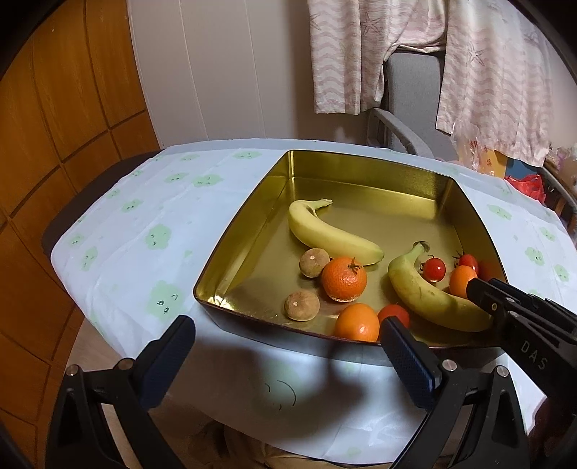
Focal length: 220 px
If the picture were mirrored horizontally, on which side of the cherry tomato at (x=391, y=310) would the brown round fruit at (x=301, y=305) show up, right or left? right
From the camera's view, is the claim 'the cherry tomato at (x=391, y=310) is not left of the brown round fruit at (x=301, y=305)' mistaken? no
